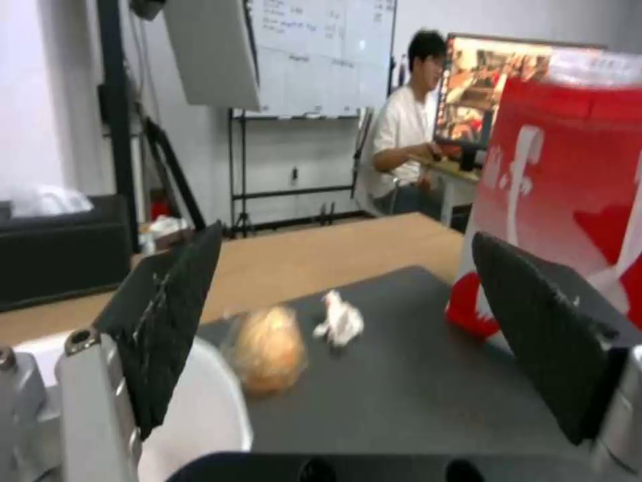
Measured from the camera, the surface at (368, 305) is 0.510 m away.
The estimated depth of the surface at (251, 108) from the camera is 1.650 m.
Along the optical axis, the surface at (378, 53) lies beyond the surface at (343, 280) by 2.614 m.
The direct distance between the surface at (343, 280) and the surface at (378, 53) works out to 3.038 m.
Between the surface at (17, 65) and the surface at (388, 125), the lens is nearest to the surface at (17, 65).
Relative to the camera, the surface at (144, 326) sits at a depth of 0.078 m.
